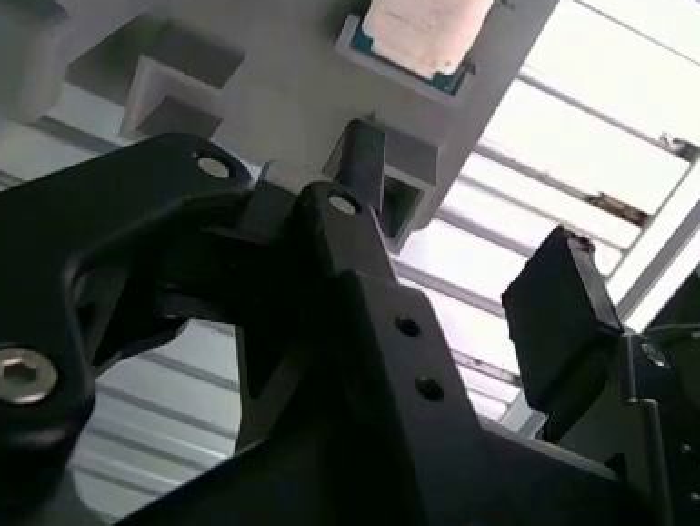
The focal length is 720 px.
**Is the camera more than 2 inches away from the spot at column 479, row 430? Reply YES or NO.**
YES

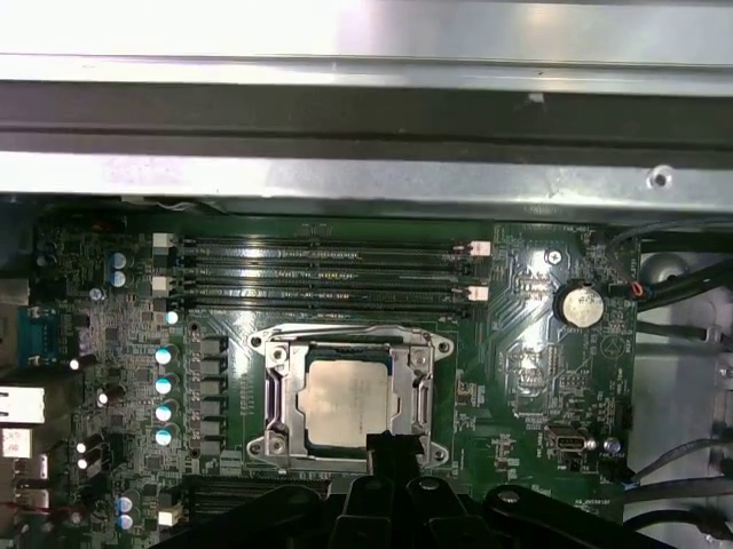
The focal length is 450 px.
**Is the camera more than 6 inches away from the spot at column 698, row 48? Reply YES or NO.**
YES

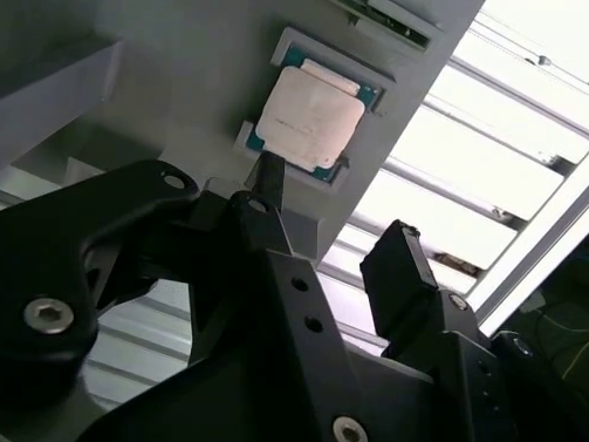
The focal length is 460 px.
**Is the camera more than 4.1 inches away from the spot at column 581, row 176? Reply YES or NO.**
YES

